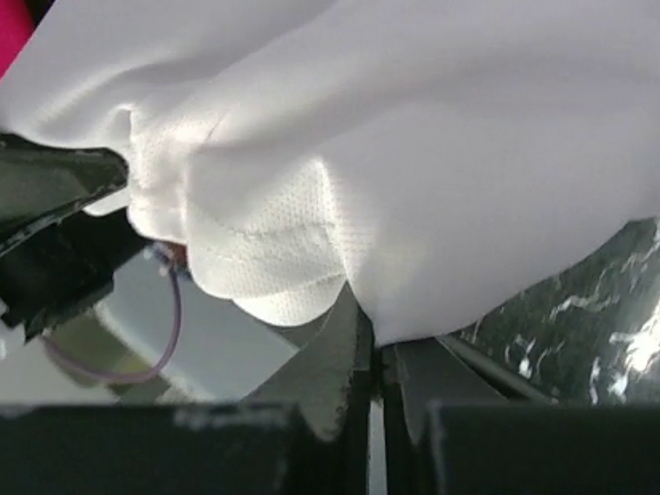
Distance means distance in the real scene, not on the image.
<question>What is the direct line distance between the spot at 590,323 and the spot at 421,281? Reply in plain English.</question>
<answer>My estimate is 19.9 centimetres.</answer>
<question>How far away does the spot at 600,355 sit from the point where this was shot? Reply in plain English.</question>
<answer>Roughly 30.0 centimetres.</answer>
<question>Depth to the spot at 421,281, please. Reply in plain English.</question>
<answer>Its depth is about 12.4 centimetres.</answer>
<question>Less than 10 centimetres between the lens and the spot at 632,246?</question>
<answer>no</answer>
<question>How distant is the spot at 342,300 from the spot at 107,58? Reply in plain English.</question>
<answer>It comes to 10.5 centimetres.</answer>
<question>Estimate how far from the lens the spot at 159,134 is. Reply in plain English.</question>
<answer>The depth is 17.3 centimetres.</answer>
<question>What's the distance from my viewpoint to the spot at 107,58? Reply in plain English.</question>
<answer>17.9 centimetres or so.</answer>
